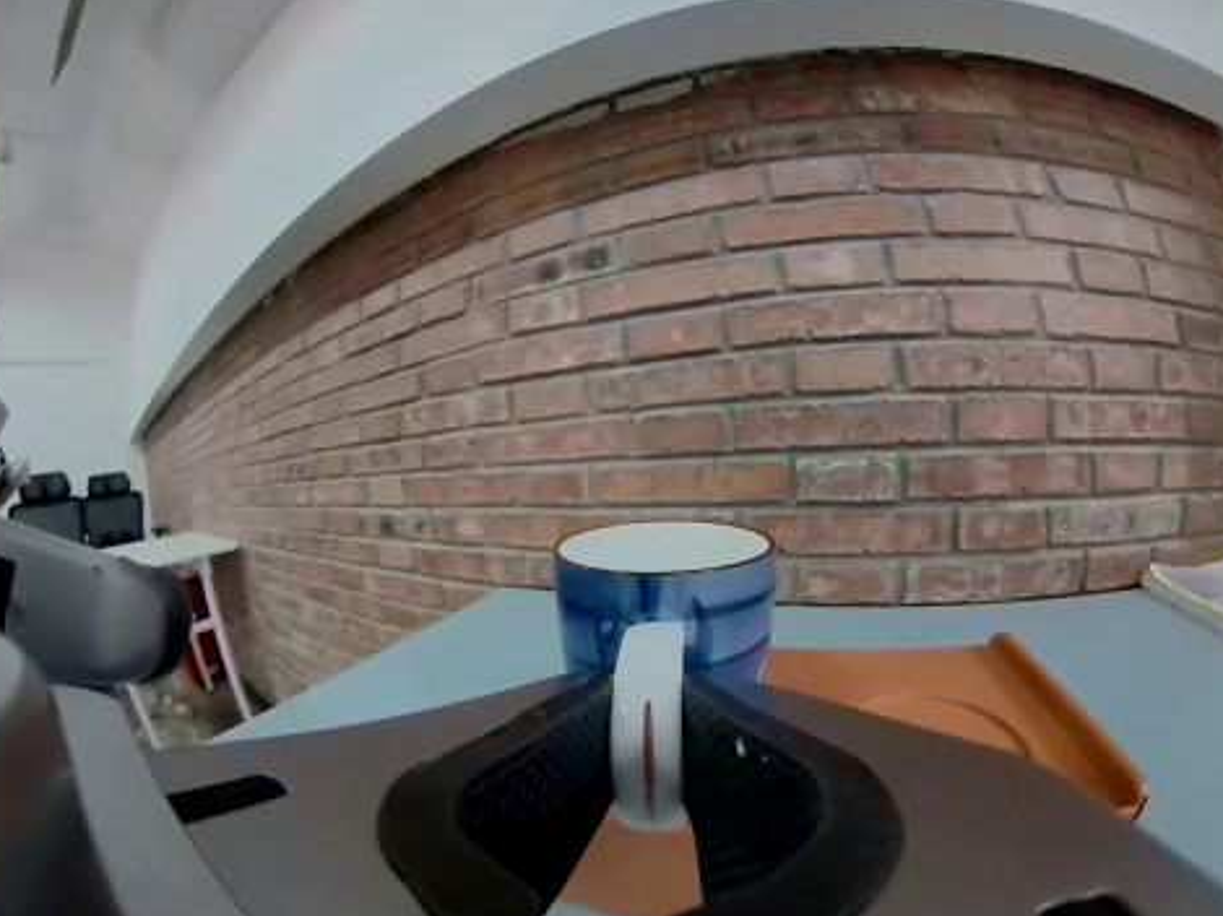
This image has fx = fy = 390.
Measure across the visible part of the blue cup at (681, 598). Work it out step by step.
True size ~ 7.0 cm
Endpoints: (556, 593), (772, 603)
Size in the image = sqrt((772 - 556)**2 + (603 - 593)**2) = 216 px
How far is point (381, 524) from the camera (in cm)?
64.2
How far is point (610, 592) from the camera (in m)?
0.114
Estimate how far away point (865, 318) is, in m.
0.365
